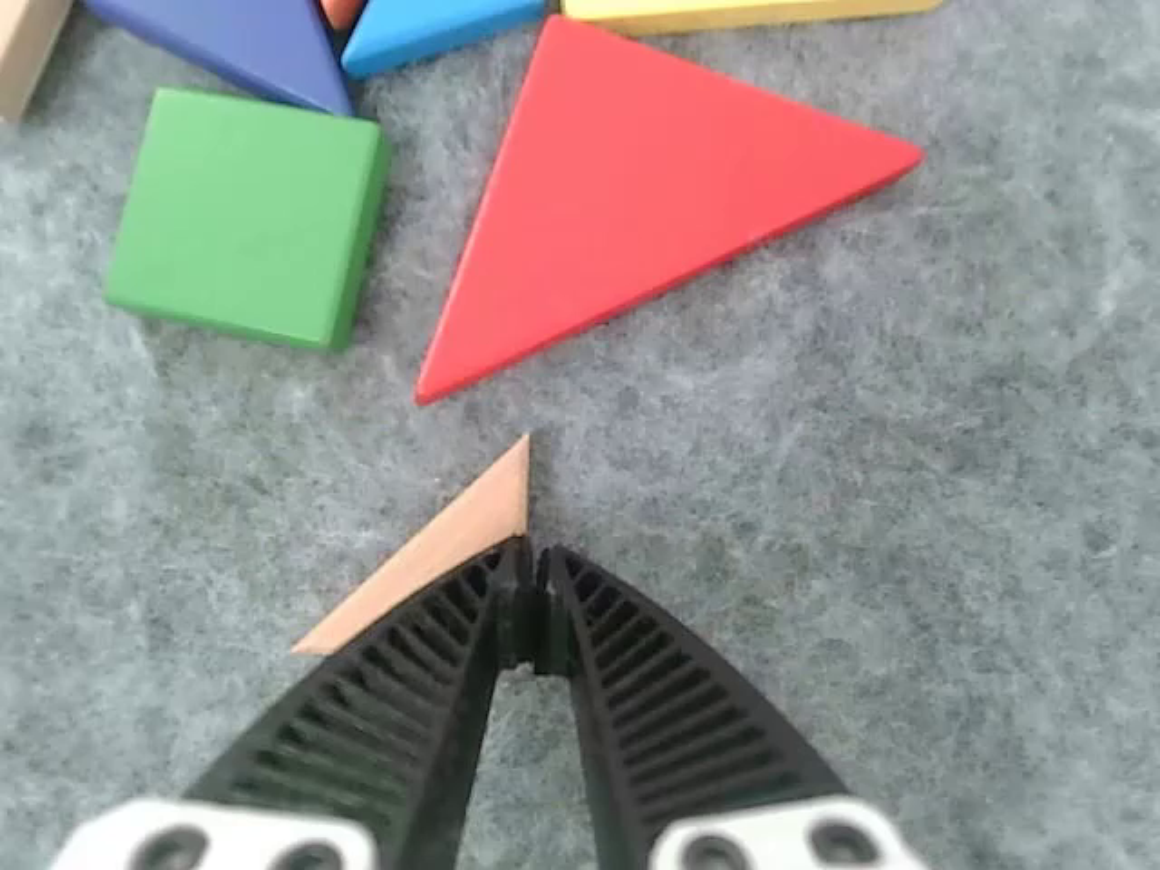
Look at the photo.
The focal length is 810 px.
required jaw opening for the green square (meters): 0.036
the green square at (251, 209) distance from the small blue triangle at (267, 46) (meters): 0.027
depth to the small blue triangle at (267, 46) (meters): 0.128
